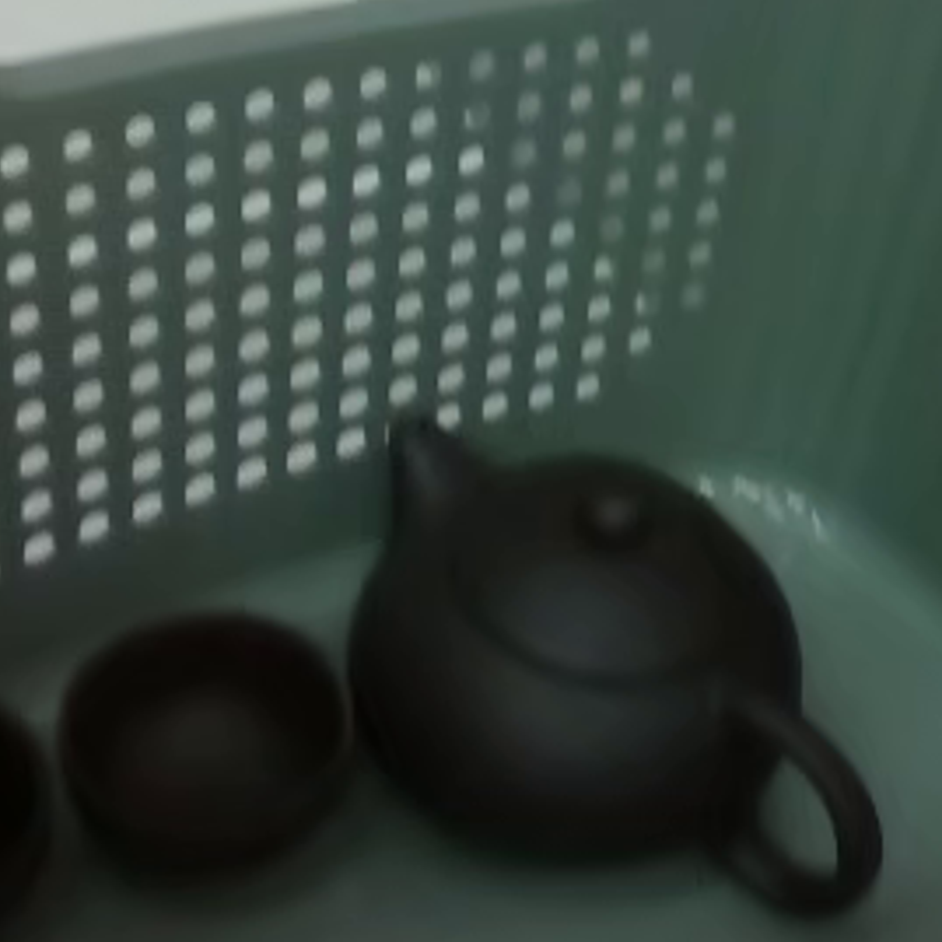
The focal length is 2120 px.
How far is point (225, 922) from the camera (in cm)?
35.4
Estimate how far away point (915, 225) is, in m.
0.41
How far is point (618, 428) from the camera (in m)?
0.43
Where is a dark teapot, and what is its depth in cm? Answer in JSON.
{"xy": [572, 646], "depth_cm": 35.4}
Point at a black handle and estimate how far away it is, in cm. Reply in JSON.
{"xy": [807, 891], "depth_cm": 36.9}
